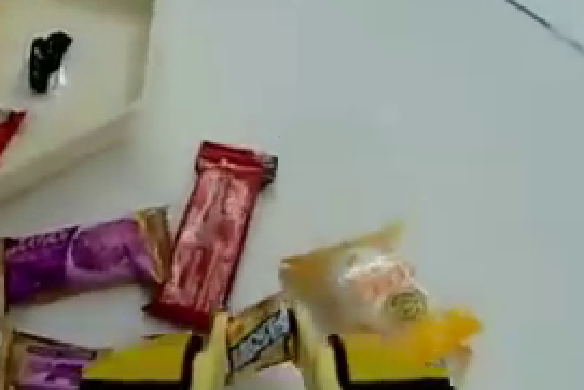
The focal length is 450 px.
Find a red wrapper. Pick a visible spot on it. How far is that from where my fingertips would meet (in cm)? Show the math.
Where the fingertips would meet: pixel (306, 322), depth ≈ 12.8 cm
Red wrapper: pixel (231, 175), depth ≈ 20.1 cm
Forward = object depth - fingertip depth = 20.1 - 12.8 = 7.3 cm
Right of the fingertips ≈ -2.8 cm
Down from the fingertips ≈ -3.9 cm
Straight-line distance = sqrt(forward^2 + right^2 + down^2) = sqrt(7.3^2 + (-2.8)^2 + (-3.9)^2) = 8.7 cm
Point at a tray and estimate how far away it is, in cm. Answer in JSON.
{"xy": [102, 7], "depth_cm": 29.2}
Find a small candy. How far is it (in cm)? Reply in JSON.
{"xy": [128, 251], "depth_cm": 16.8}
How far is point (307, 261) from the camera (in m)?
0.175
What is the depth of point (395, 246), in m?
0.189
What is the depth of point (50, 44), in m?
0.254
